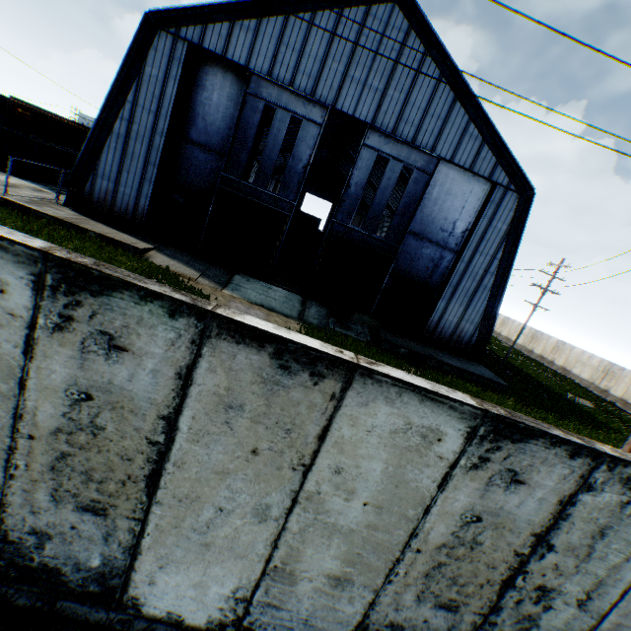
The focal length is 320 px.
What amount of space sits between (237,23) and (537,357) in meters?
46.1

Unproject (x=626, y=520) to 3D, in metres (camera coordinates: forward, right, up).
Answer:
(3.07, 3.03, -1.99)

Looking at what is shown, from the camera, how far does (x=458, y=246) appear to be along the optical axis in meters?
19.8

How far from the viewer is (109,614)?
325 centimetres

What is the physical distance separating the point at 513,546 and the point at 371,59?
21.4m

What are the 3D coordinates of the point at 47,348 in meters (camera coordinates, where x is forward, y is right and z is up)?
(2.49, -2.11, -0.26)

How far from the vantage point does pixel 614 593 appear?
3332 millimetres

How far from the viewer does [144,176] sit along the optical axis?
1834 centimetres

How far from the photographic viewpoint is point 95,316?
2428 millimetres

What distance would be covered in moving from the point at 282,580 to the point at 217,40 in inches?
883

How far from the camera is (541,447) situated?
2.83m

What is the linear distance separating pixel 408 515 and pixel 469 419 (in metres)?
1.12

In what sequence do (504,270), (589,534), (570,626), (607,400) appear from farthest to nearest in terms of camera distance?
(607,400) > (504,270) > (570,626) > (589,534)

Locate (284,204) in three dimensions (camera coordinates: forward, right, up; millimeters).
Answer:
(18781, -1849, 6603)

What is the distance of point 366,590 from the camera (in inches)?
128

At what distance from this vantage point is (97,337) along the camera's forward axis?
2473 mm

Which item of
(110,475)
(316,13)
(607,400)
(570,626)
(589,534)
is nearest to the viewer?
(110,475)

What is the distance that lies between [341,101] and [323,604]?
68.0 ft

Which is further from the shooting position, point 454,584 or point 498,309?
point 498,309

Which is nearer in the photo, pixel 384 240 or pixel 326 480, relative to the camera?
pixel 326 480

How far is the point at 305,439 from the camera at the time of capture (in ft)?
9.04

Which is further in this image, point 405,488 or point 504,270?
point 504,270

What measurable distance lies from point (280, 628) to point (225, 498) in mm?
1774
